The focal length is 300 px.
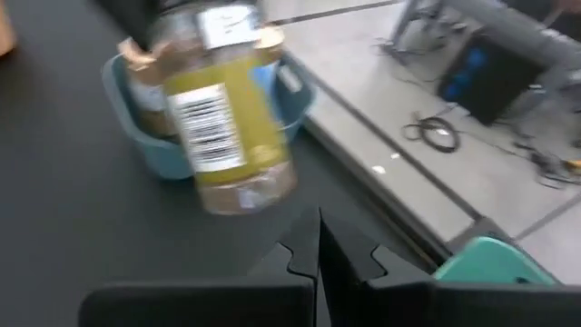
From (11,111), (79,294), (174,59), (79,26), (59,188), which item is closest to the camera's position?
(174,59)

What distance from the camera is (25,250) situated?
0.819ft

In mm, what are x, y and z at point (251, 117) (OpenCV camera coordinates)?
(-17, -19, 119)

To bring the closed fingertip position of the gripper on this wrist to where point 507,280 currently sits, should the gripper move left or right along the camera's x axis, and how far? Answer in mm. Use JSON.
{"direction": "right", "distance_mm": 189}

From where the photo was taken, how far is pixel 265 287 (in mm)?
34

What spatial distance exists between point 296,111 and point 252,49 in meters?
0.256

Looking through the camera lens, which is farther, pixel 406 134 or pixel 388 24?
pixel 388 24

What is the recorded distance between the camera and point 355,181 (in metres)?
0.370

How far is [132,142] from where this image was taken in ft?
1.122

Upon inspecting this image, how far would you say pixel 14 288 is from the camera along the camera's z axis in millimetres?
232

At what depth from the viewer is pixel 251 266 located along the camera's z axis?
0.283 meters

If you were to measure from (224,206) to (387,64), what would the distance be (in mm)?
2506

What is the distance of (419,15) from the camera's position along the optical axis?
2.580 m

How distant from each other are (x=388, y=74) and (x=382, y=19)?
99.3 cm

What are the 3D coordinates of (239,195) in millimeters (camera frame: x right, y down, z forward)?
(-23, 13, 125)

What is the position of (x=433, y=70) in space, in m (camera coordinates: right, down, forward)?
(1.181, -0.786, 2.448)

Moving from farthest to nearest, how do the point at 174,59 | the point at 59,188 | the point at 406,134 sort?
the point at 406,134 → the point at 59,188 → the point at 174,59

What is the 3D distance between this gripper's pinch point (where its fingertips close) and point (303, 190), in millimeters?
242

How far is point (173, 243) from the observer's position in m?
0.280

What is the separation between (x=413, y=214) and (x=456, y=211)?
54.98 inches

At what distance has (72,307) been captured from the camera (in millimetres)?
232

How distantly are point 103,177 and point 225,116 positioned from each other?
26.1cm

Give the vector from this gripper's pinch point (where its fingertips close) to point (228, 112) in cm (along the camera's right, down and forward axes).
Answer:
(-3.5, -3.9, 0.5)

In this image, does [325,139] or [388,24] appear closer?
[325,139]

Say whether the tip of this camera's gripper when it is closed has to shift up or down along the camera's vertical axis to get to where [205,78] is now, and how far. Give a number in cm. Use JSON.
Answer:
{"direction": "up", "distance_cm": 5.0}

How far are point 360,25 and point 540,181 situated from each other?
187.6 cm

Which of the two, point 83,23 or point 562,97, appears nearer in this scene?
point 83,23
